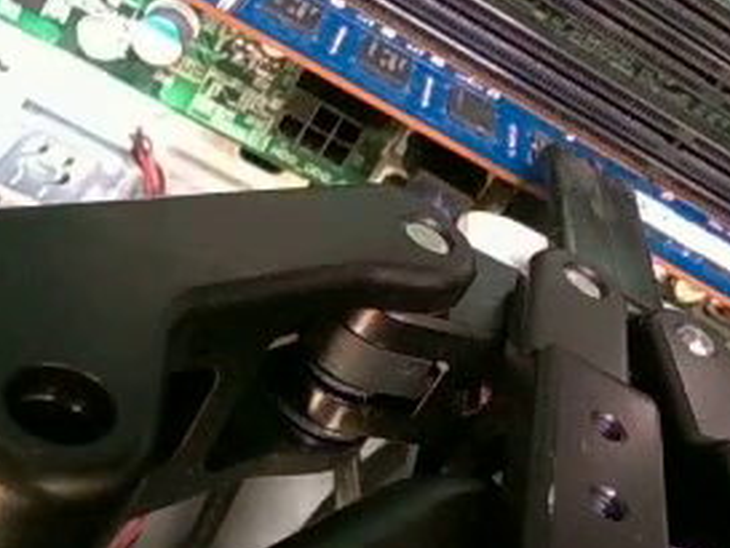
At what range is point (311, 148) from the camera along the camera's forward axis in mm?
180

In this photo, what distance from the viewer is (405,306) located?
10.4 centimetres

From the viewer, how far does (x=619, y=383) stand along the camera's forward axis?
3.93 inches

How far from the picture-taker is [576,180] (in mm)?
149

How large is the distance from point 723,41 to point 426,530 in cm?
11.5

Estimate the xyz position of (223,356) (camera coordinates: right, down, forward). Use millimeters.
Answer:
(-12, 7, 93)

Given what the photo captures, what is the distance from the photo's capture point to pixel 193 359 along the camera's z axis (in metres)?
0.089

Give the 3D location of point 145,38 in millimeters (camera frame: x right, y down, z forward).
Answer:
(-34, -38, 175)

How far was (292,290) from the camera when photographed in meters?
0.094

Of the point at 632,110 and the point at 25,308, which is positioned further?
the point at 632,110

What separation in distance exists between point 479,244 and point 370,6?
6.1cm

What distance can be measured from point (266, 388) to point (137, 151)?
0.110 meters

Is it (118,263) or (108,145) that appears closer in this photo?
(118,263)

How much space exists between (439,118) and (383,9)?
0.022 meters

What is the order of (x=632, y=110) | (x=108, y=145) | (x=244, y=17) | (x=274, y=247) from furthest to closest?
(x=108, y=145) > (x=632, y=110) > (x=244, y=17) > (x=274, y=247)

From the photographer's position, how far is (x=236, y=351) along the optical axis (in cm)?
9.4

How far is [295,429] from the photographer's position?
10.6cm

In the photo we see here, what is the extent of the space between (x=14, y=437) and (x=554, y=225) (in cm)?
8.3

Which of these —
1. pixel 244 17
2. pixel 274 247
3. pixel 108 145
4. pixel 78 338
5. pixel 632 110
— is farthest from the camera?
pixel 108 145

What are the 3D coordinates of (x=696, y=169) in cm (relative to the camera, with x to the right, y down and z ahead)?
(5.7, -1.8, 17.7)

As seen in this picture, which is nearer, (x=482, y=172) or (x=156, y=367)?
(x=156, y=367)

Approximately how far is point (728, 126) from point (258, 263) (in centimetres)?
11.4

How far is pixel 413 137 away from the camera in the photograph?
0.176m
